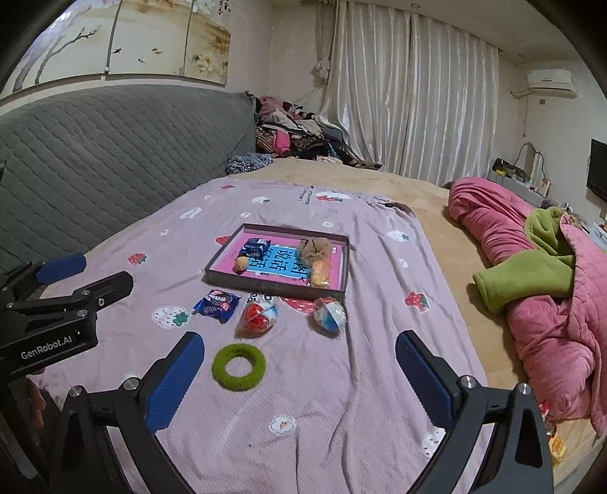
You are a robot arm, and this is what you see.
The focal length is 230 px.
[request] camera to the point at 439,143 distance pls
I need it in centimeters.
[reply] Depth: 217.7 cm.
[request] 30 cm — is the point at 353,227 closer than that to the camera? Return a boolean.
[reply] false
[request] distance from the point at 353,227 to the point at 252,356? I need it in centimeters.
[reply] Just about 51.7 cm.
